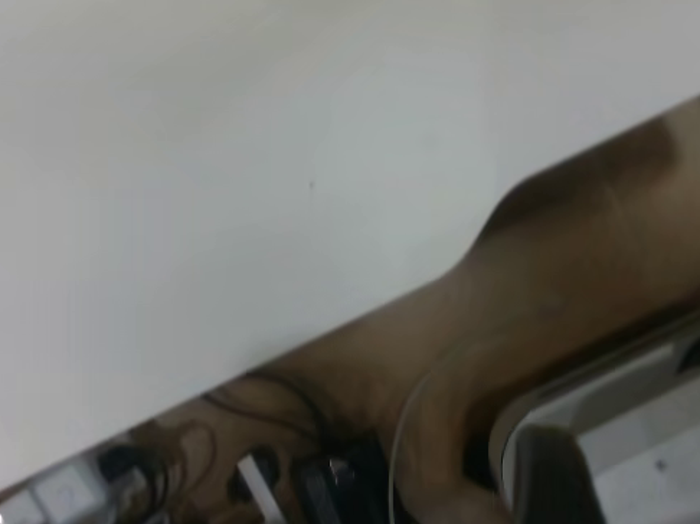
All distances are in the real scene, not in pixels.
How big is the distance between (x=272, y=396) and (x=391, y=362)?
0.531 ft

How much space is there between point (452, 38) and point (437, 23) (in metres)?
0.010

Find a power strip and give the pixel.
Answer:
(61, 508)

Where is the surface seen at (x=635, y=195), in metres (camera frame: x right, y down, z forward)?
(0.391, -0.092, 1.195)

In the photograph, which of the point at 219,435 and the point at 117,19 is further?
the point at 219,435

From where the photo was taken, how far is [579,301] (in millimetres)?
1198

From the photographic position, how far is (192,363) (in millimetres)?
419

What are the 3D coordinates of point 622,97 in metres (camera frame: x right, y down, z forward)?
(0.130, -0.079, 0.418)

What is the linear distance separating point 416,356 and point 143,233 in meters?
0.792

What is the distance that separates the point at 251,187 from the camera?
0.420 metres

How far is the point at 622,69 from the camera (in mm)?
418

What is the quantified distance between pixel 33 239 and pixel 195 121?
9.2 centimetres

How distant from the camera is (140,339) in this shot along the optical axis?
0.419 m

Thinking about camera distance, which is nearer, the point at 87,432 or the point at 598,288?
the point at 87,432

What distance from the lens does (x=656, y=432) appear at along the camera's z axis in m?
0.721

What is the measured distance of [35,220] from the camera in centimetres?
42.0

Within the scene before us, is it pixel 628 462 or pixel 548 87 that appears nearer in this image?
pixel 548 87

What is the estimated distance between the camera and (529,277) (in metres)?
1.189
